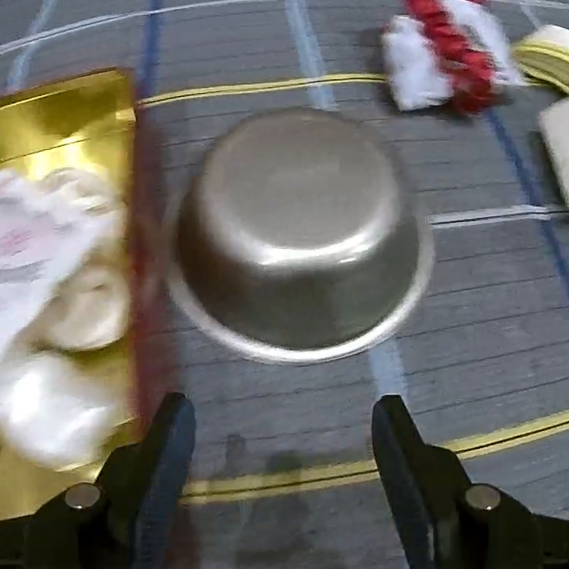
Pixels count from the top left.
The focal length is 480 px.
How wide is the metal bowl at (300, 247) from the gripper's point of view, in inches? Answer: ~4.4 in
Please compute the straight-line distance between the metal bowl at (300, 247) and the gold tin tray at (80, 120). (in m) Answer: ~0.156 m
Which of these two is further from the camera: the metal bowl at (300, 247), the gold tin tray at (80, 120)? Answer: The gold tin tray
